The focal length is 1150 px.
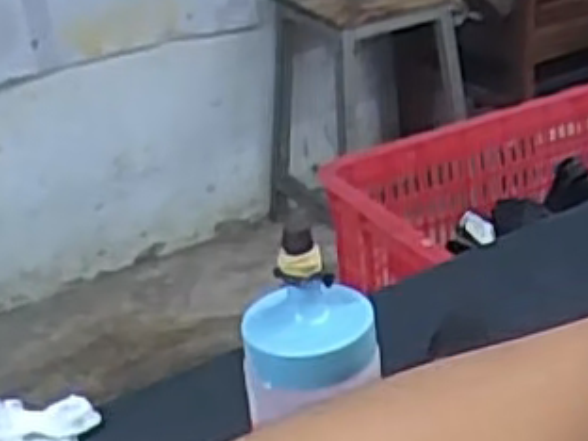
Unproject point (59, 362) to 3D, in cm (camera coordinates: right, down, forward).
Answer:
(-39.2, 24.0, 200.4)

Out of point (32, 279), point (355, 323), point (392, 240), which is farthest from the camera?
point (32, 279)

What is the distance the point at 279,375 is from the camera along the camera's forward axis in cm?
38.2

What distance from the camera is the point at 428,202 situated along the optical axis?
126.5 centimetres

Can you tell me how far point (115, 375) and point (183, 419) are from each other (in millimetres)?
1364

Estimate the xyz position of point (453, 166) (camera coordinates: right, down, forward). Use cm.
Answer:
(17.5, -5.9, 124.7)

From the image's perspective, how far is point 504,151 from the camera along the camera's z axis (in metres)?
1.27

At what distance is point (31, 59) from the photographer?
2057 millimetres

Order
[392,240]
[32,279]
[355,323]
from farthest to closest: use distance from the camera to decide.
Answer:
[32,279], [392,240], [355,323]

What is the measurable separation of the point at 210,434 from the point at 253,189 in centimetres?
172.2

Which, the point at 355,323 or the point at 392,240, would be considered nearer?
the point at 355,323

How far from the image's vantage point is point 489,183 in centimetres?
128.3

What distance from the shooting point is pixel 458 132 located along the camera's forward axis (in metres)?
1.23

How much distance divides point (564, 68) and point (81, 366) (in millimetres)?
1063

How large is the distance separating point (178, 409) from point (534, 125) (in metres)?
0.76

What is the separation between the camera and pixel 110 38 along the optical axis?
211.3 cm

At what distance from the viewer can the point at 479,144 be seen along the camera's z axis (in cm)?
124.5

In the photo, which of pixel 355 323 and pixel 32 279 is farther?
pixel 32 279

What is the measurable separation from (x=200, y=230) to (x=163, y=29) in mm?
423

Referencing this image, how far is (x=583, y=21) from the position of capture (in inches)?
85.87

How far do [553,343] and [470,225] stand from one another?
91.2 cm

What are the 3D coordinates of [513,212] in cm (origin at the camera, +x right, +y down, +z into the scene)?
(23.0, -0.9, 118.3)
